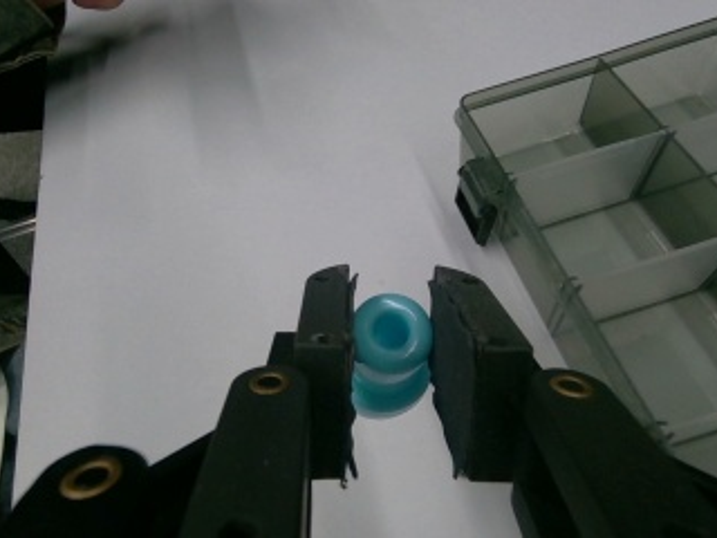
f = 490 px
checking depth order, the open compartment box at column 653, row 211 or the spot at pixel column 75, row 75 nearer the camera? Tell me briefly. Closer: the open compartment box at column 653, row 211
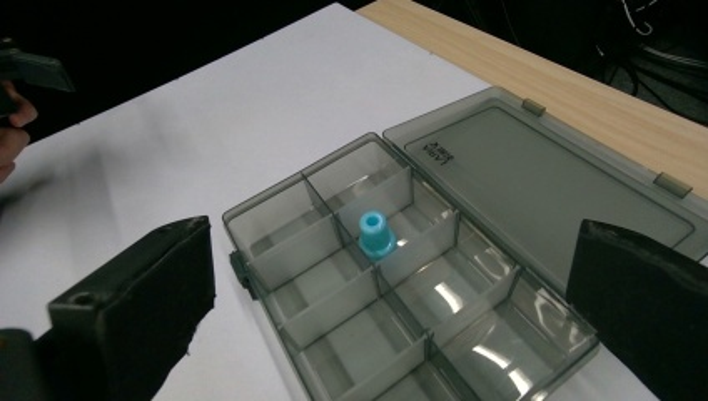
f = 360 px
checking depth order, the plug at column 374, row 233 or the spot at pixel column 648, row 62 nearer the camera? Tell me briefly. Closer: the plug at column 374, row 233
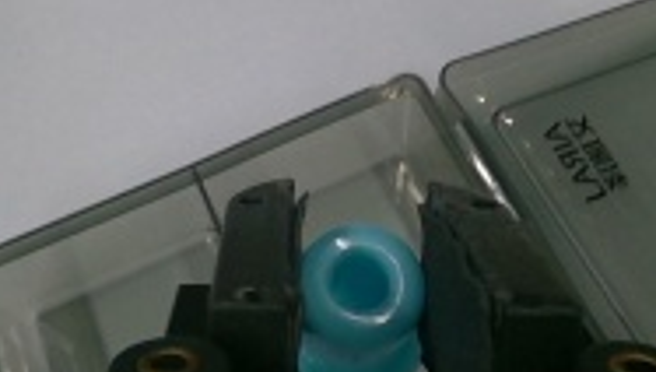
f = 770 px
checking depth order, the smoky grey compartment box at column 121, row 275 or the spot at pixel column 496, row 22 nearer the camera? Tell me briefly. Closer: the smoky grey compartment box at column 121, row 275
